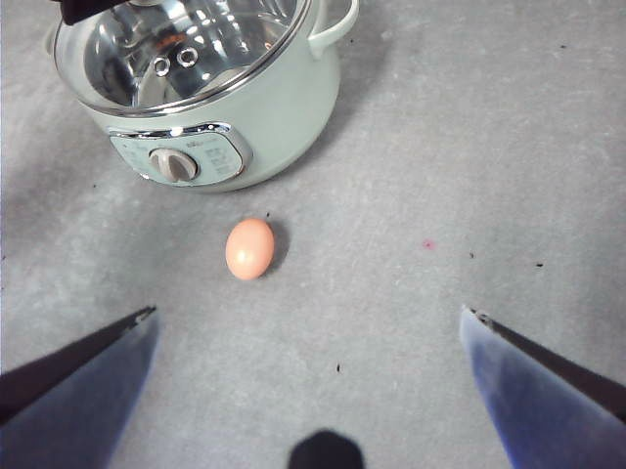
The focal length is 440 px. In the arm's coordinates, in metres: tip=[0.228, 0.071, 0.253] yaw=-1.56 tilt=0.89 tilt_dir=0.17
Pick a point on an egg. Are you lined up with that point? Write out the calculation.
Egg: pixel (249, 249)
Spot straight below the gripper: (376, 416)
Error right in the picture ≈ -0.101 m
Error up in the picture ≈ 0.131 m
Picture right, in the arm's axes = (cos(yaw), sin(yaw)) = (cos(-1.56), sin(-1.56)) = (0.011, -1.000)
Picture up, in the arm's axes = (-sin(yaw), cos(yaw)) = (1.000, 0.011)
Move = error right × picture right + error up × picture up = -0.101 × (0.011, -1.000) + 0.131 × (1.000, 0.011) = (0.130, 0.102) m
New position = tip + move = (0.228, 0.071) + (0.130, 0.102) = (0.358, 0.173) m
Length of the move = √(0.130² + 0.102²) = 0.165 m
Lined up (within 0.02 m)? 0.165 ≥ 0.02, so no
